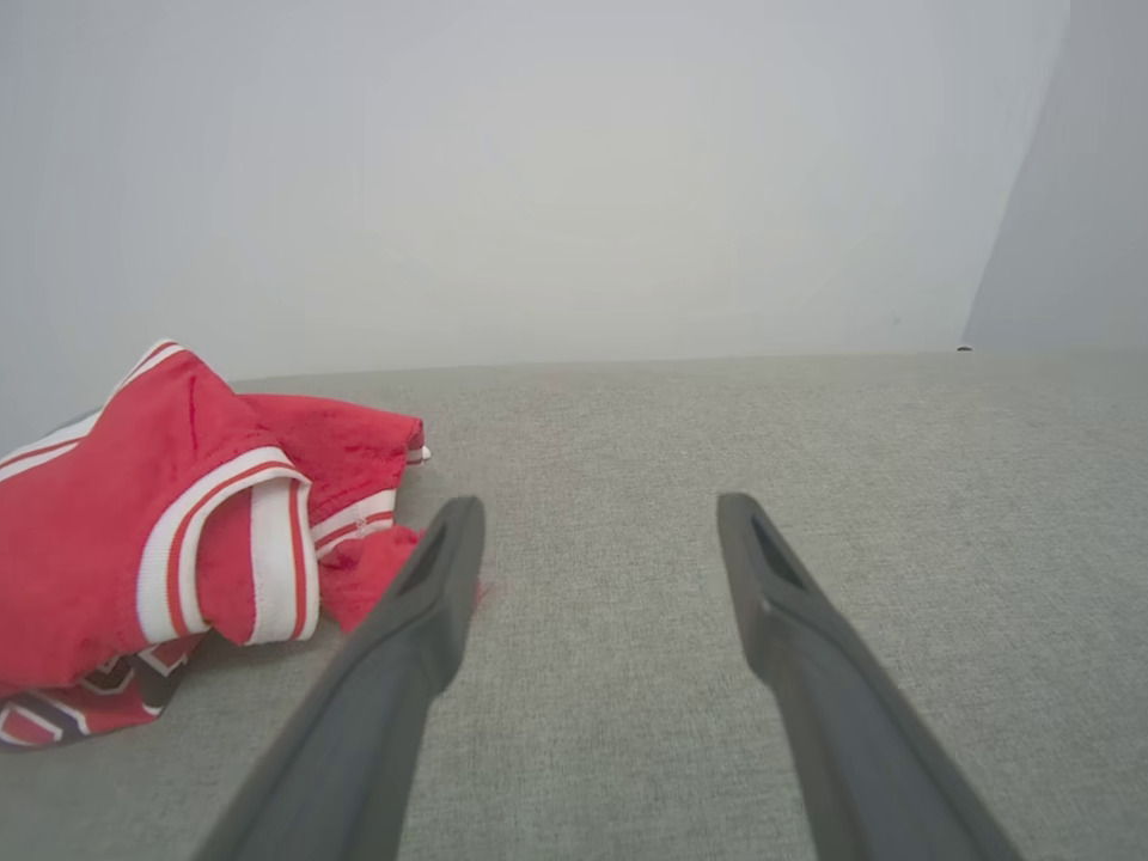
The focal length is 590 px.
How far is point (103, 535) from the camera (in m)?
0.18
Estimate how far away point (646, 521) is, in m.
0.28
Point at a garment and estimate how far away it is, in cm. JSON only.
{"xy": [188, 518], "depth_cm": 19.1}
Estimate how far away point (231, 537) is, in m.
0.20
